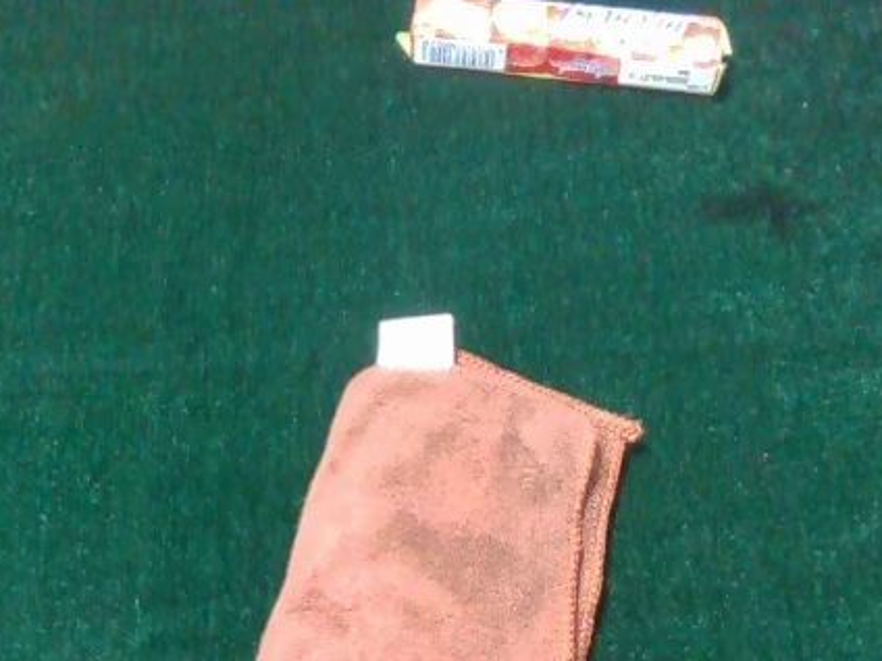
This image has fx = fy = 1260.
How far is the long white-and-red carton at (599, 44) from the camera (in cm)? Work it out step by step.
Actual size: about 13.2 cm
Opposite edges: (409, 26), (730, 58)
Size in pixels = sqrt((730 - 409)^2 + (58 - 26)^2) = 323 px
Depth = focal length * actual size / size in pixels = 1260 * 13.2 / 323 = 51.5 cm
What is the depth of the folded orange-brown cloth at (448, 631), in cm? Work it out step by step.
Actual size: about 9.7 cm
Opposite edges: (277, 597), (587, 659)
Size in pixels = sqrt((587 - 277)^2 + (659 - 597)^2) = 316 px
Depth = focal length * actual size / size in pixels = 1260 * 9.7 / 316 = 38.7 cm
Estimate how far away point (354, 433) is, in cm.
41.2
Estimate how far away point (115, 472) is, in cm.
43.6
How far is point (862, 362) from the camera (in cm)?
45.7
